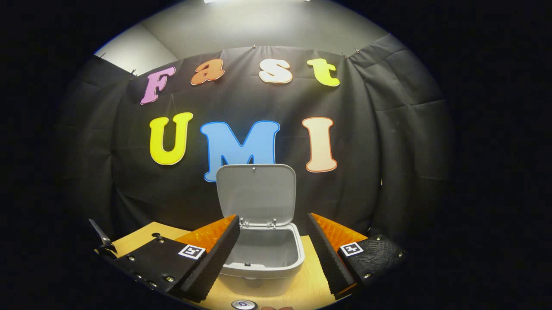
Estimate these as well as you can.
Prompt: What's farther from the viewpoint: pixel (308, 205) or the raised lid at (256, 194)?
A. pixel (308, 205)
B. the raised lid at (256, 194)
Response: A.

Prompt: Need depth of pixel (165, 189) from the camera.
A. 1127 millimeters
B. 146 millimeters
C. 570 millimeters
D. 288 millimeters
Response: C.

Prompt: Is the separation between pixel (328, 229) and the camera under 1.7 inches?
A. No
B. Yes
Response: A.

